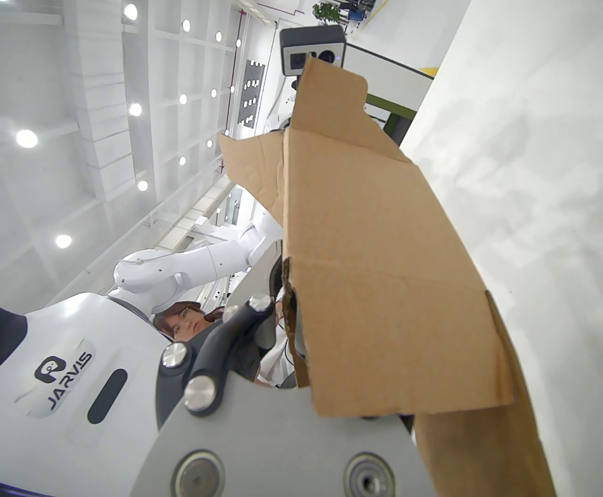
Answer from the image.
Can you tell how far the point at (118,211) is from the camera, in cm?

Roughly 431.4 cm.

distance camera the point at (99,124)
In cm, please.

The camera is 357.0 cm from the point at (99,124).

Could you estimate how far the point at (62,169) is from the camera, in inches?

132.0 in.

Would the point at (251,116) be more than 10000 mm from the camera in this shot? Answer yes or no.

No

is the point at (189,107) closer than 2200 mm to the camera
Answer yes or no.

No

